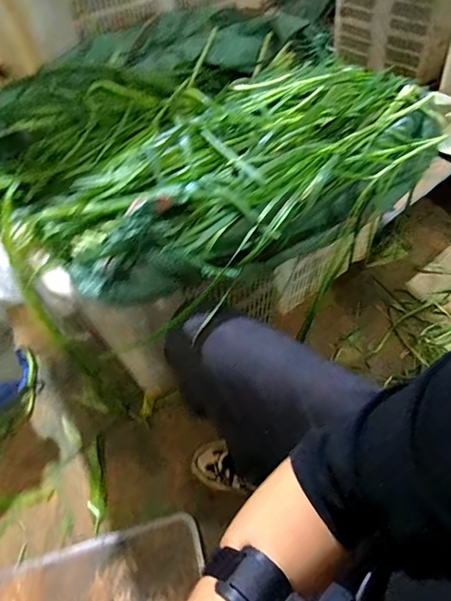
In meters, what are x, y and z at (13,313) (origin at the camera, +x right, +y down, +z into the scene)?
(-0.504, 0.030, 1.019)

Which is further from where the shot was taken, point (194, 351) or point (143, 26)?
point (143, 26)

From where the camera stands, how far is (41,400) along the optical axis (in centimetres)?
97.0

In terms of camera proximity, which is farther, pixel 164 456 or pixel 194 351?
pixel 164 456

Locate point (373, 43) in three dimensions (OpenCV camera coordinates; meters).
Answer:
(0.537, -0.933, 1.458)

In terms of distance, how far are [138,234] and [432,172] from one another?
3.445 feet

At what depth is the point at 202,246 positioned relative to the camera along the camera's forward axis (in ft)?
1.68

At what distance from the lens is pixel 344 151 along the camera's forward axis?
0.58 meters

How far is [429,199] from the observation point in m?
1.19

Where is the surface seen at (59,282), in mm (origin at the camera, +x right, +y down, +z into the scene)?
(-197, -23, 505)

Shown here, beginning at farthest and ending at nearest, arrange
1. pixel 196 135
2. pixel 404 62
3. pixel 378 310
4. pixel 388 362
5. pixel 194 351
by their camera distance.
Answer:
pixel 404 62
pixel 378 310
pixel 388 362
pixel 196 135
pixel 194 351

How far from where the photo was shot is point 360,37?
1.47 metres

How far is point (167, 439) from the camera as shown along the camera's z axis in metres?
0.89

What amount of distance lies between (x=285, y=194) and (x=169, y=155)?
18.7cm

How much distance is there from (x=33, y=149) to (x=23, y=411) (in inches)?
23.10

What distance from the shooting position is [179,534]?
71.0cm

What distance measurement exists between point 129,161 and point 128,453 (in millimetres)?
592

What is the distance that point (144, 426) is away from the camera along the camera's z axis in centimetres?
90.4

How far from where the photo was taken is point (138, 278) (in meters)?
0.49

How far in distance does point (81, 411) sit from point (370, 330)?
69.9cm

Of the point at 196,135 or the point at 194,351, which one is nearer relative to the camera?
the point at 194,351

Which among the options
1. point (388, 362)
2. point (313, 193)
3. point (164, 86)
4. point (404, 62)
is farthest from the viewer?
point (404, 62)

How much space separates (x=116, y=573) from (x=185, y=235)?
0.55 metres
